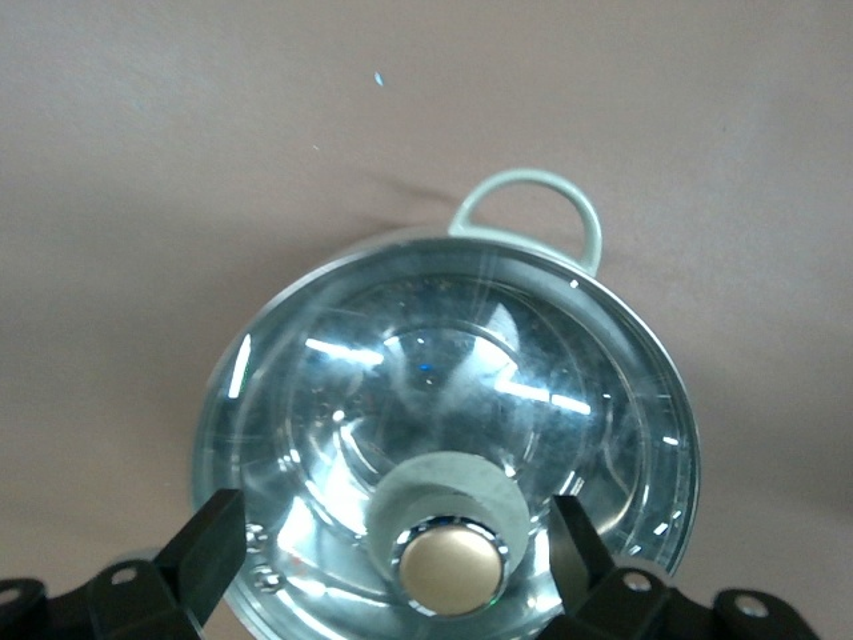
Q1. What's the sideways correction so the jaws line up with the lid at column 475, row 354?
A1. 1.4 inches right

Q2. What's the sideways correction so the jaws line up with the pot handle at column 552, row 183?
A2. 3.7 inches right

Q3. In the wrist cam view, is the lid at column 475, row 354 up or down from where the gripper points, and by how much?
A3. 1.4 inches up

